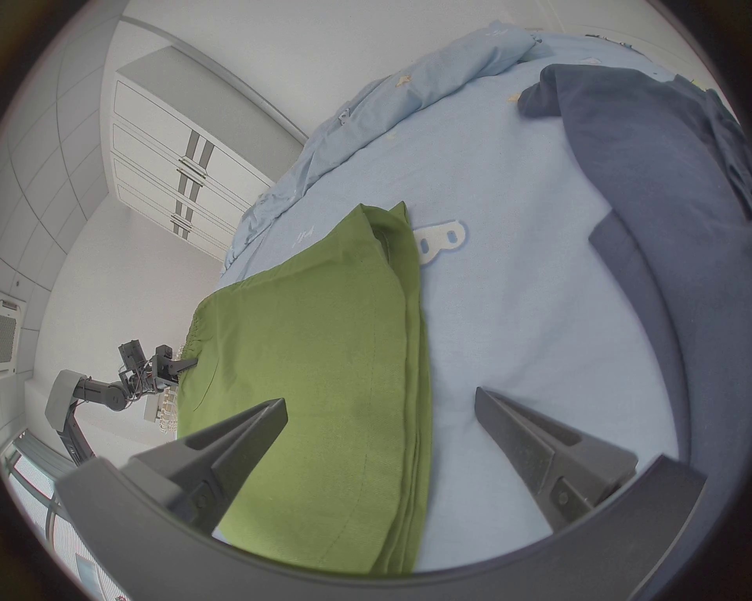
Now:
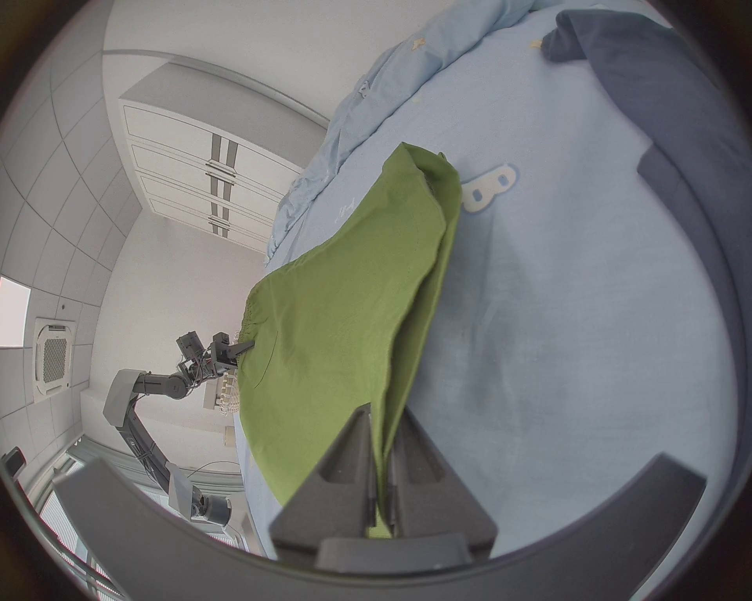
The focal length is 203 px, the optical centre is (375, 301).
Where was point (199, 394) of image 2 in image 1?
[139, 406]
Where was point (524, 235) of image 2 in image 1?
[462, 296]
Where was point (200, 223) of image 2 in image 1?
[162, 219]
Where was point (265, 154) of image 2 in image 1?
[239, 160]
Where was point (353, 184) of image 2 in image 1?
[316, 211]
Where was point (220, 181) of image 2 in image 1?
[189, 180]
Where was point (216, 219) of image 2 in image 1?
[178, 218]
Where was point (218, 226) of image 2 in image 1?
[180, 226]
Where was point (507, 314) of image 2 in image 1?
[437, 374]
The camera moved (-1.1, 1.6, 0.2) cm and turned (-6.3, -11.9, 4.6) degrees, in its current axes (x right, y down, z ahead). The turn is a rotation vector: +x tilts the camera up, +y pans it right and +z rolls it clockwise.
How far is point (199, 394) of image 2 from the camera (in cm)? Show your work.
Match in image 1: (139, 406)
Lens distortion: too large to triangulate
Estimated depth ≈ 236.0 cm
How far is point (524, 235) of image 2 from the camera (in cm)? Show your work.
Match in image 1: (462, 296)
Lens distortion: too large to triangulate
Estimated depth ≈ 8.6 cm
